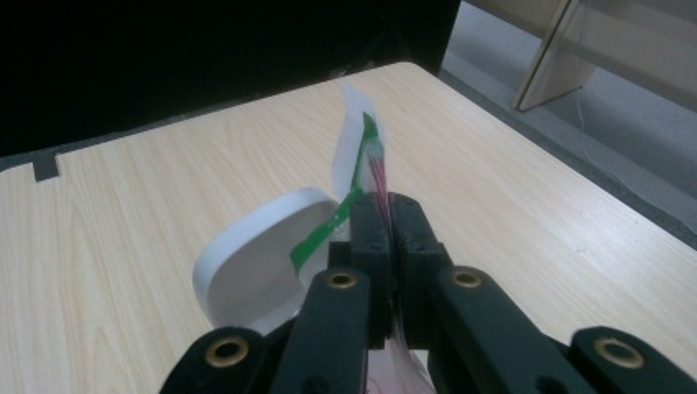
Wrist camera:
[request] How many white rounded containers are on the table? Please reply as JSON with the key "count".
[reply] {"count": 1}
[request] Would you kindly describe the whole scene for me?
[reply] A dark gripper reaches over a pale wooden table, holding a thin plastic packet with green and pinkish-red markings. A white rounded container sits on the table just behind and to the left of the gripper's tips. Beyond the table there is a very dark area at the upper left and a grey floor with a wooden panel at the upper right.
[request] Does pixel (495, 146) appear deeper in the image than pixel (280, 240)? Answer yes or no.
[reply] yes
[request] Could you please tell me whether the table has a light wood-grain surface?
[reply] Yes, the table has a light wood-grain surface.
[request] nearer the camera? the white round container seen at (255, 268) or pixel (587, 150)
Tell me briefly.
[reply] Looks like the white round container seen at (255, 268).
[request] Estimate depth: pixel (313, 112). Answer in cm. Roughly is fine. Tell me briefly.
[reply] The camera is 49 cm from pixel (313, 112).
[request] Pixel (674, 130) is how far from the camera? Answer in cm. Roughly is fine. Tell me briefly.
[reply] About 174 cm.
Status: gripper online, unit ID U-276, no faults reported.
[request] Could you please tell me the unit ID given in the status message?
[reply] The unit ID is U-276.
